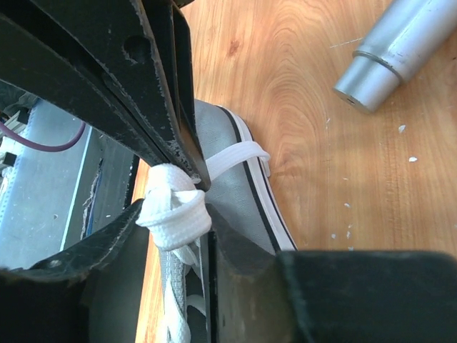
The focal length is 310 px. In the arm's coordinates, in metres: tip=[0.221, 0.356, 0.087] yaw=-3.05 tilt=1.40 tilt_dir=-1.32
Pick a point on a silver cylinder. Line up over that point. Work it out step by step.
Silver cylinder: pixel (417, 23)
Going straight down, the gripper lands at: (255, 236)
Offset right in the picture ≈ 0.114 m
Offset up in the picture ≈ 0.076 m
Picture right, in the arm's axes = (cos(yaw), sin(yaw)) = (cos(-3.05), sin(-3.05)) = (-0.996, -0.091)
Picture up, in the arm's axes = (-sin(yaw), cos(yaw)) = (0.091, -0.996)
Move = offset right × picture right + offset up × picture up = 0.114 × (-0.996, -0.091) + 0.076 × (0.091, -0.996) = (-0.107, -0.086) m
New position = tip + move = (0.221, 0.356) + (-0.107, -0.086) = (0.114, 0.270) m
Distance to move = √((-0.107)² + (-0.086)²) = 0.137 m
Lined up before the move (within 0.02 m)? 0.137 ≥ 0.02, so no
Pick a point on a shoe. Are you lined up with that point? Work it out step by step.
Shoe: pixel (240, 194)
Going straight down, the gripper lands at: (255, 236)
Offset right in the picture ≈ 0.012 m (as if seen from straight overhead; perspective puts the point's pixel left of the landing spot)
Offset up in the picture ≈ 0.016 m
Picture right, in the arm's axes = (cos(yaw), sin(yaw)) = (cos(-3.05), sin(-3.05)) = (-0.996, -0.091)
Picture up, in the arm's axes = (-sin(yaw), cos(yaw)) = (0.091, -0.996)
Move = offset right × picture right + offset up × picture up = 0.012 × (-0.996, -0.091) + 0.016 × (0.091, -0.996) = (-0.010, -0.017) m
New position = tip + move = (0.221, 0.356) + (-0.010, -0.017) = (0.211, 0.339) m
Distance to move = √((-0.010)² + (-0.017)²) = 0.01972 m
Lined up (within 0.02 m)? 0.01972 < 0.02, so yes
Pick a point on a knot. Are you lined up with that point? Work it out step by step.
Knot: pixel (175, 217)
Going straight down, the gripper lands at: (255, 236)
Offset right in the picture ≈ 0.037 m (as if seen from straight overhead; perspective puts the point's pixel left of the landing spot)
Offset up in the picture ≈ -0.022 m (as if seen from straight overhead; perspective puts the point's pixel above the landing spot)
Picture right, in the arm's axes = (cos(yaw), sin(yaw)) = (cos(-3.05), sin(-3.05)) = (-0.996, -0.091)
Picture up, in the arm's axes = (-sin(yaw), cos(yaw)) = (0.091, -0.996)
Move = offset right × picture right + offset up × picture up = 0.037 × (-0.996, -0.091) + (-0.022) × (0.091, -0.996) = (-0.039, 0.019) m
New position = tip + move = (0.221, 0.356) + (-0.039, 0.019) = (0.182, 0.375) m
Distance to move = √((-0.039)² + 0.019²) = 0.043 m
Lined up (within 0.02 m)? 0.043 ≥ 0.02, so no
